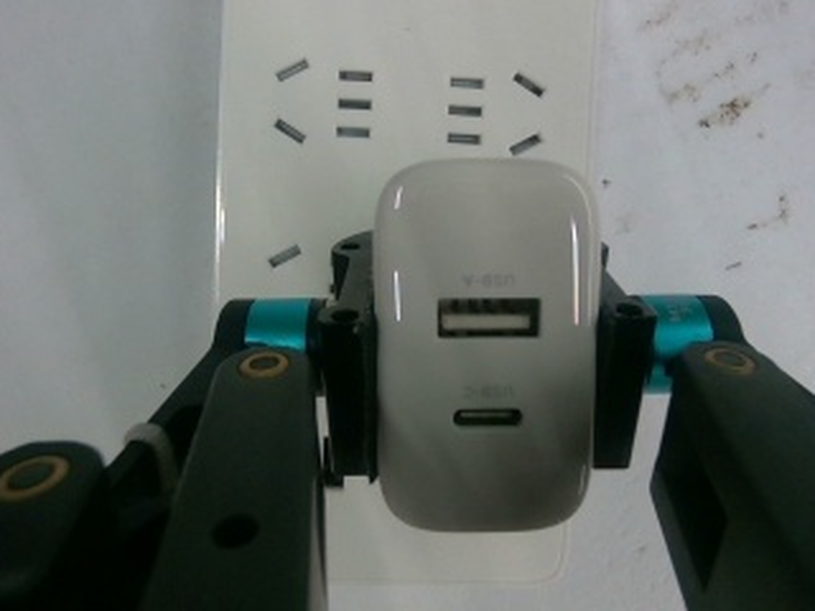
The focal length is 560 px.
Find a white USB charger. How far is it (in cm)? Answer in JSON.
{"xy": [482, 344], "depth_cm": 8.8}
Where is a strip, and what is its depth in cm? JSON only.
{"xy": [263, 164], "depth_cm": 12.5}
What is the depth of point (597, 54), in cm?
12.6
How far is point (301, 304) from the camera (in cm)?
9.4
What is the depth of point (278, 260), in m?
0.13
